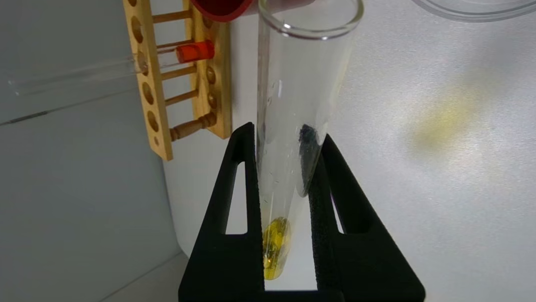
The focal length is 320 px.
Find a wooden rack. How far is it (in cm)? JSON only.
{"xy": [208, 71], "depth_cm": 36.2}
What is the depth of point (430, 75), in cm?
19.6
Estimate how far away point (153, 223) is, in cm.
67.6
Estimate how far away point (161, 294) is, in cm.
77.2
